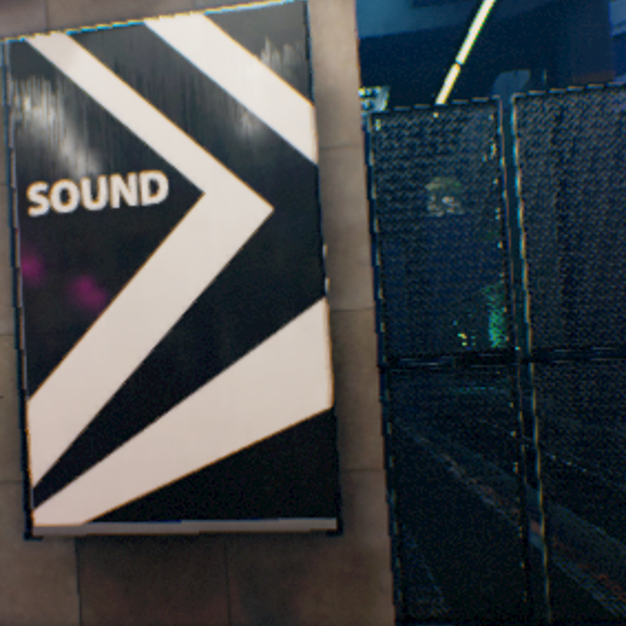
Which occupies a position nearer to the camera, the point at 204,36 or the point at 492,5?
the point at 204,36

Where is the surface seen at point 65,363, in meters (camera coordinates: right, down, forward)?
(-2.17, 0.44, 5.84)

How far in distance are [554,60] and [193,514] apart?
24.2 metres

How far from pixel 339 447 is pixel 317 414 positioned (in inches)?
38.0

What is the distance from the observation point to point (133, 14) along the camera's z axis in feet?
22.7

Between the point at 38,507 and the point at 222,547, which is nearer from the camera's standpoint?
the point at 38,507

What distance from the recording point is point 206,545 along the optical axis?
6.60m

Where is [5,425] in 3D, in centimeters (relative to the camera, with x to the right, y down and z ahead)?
(-311, 114, 665)

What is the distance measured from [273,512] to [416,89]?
29326mm

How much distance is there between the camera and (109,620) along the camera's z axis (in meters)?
6.55

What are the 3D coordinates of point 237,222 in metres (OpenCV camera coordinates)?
(-0.67, -0.75, 5.92)

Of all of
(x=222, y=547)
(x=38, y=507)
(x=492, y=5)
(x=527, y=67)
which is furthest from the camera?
(x=527, y=67)

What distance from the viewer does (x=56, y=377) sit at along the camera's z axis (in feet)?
19.1

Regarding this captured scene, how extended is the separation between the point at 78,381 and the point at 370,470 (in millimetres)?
2789

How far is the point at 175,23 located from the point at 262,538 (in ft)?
15.4

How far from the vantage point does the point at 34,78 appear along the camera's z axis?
19.7 ft

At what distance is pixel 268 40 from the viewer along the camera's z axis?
601cm

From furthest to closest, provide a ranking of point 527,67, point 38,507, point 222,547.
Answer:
point 527,67
point 222,547
point 38,507

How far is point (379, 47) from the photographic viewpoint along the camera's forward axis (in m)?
25.5

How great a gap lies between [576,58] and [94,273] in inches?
912

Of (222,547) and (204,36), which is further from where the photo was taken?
(222,547)

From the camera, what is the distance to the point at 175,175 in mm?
5943

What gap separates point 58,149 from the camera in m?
5.95
